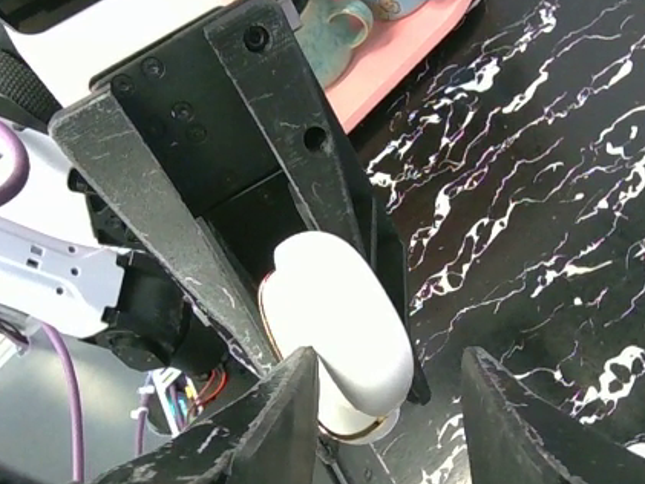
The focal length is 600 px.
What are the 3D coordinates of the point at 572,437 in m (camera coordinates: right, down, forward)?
(0.036, 0.028, 0.081)

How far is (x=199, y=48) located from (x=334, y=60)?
0.464 metres

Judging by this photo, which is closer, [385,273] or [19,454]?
[385,273]

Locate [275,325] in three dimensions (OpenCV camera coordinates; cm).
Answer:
(-1.2, 2.3, 16.3)

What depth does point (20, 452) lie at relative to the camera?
0.723 meters

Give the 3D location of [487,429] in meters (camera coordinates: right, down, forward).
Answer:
(0.028, 0.032, 0.099)

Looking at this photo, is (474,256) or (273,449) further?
(474,256)

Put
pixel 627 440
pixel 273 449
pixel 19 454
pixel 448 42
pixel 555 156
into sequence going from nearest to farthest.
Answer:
1. pixel 273 449
2. pixel 627 440
3. pixel 555 156
4. pixel 448 42
5. pixel 19 454

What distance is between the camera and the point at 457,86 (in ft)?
1.950

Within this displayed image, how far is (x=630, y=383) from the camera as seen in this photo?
38.1 centimetres

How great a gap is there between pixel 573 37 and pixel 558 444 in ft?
1.795

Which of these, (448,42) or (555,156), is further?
(448,42)

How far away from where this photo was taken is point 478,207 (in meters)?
0.516

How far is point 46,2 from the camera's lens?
0.593 ft

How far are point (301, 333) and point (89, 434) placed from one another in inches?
23.75

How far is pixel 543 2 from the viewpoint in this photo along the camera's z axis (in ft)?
1.904

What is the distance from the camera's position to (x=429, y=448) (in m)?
0.444

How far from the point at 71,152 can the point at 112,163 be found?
0.011 metres

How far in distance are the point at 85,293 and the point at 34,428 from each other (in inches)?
13.82

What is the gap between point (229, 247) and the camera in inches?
8.27

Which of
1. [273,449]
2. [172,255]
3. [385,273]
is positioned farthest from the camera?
[385,273]

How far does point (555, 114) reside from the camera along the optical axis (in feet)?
1.684
